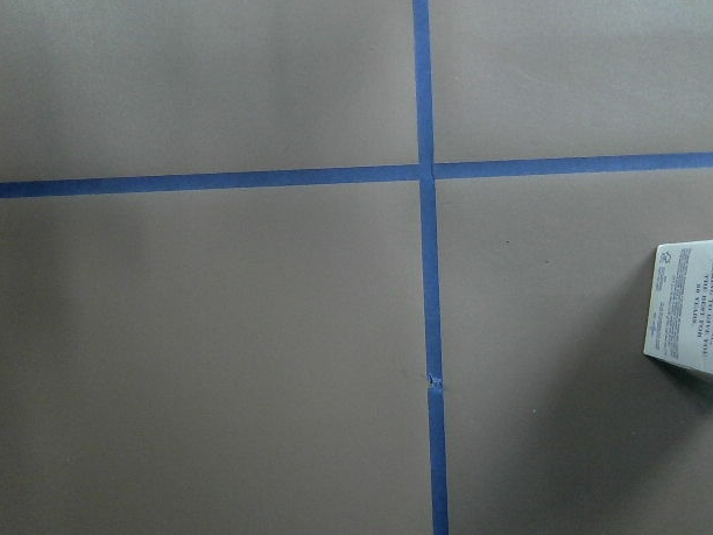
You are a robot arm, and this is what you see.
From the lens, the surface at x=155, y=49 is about 13.3 inches away.
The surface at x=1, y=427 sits 13.4 inches from the camera.
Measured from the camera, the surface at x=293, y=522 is 13.4 inches away.
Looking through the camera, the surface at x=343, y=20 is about 13.3 inches away.
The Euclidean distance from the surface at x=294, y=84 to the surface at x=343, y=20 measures 2.0 inches.
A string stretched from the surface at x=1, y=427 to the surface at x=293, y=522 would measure 7.7 inches.
